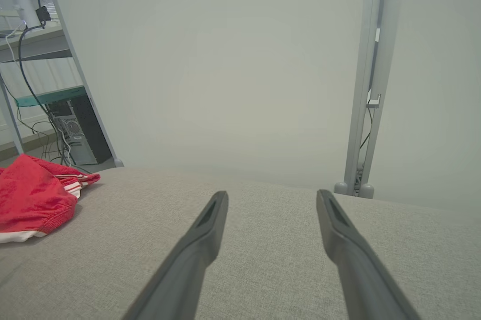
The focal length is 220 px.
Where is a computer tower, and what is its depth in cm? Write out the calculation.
Pixel: (71, 110)
Endpoints: (66, 99), (92, 163)
Apparent size = √((92 - 66)² + (163 - 99)²) = 69 px
Real size ≈ 44.7 cm
Depth = focal length × real size / apparent size = 220 × 44.7 / 69 = 142.5 cm
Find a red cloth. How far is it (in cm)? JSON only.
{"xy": [33, 188], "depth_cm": 35.4}
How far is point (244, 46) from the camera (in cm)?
58.5
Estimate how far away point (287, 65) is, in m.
0.57
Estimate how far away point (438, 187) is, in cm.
59.4
